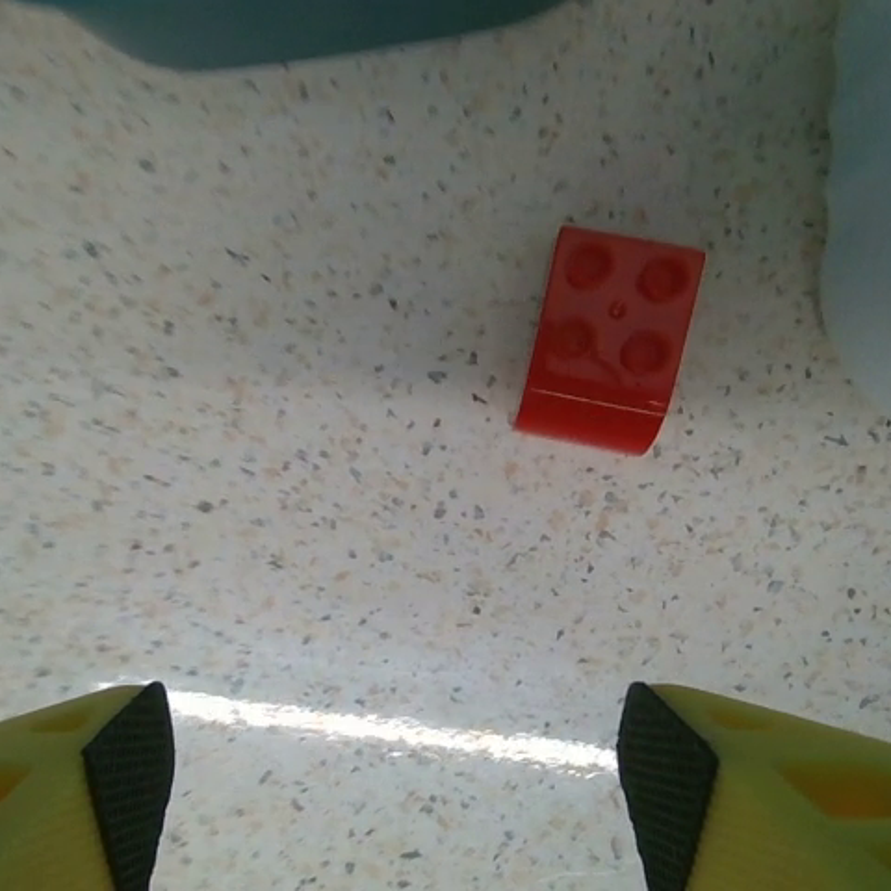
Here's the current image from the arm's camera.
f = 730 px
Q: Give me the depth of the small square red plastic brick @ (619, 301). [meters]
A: Around 0.158 m.
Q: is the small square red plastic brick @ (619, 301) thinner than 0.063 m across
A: Yes.
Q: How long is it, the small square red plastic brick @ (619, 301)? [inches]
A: Around 1.8 in.
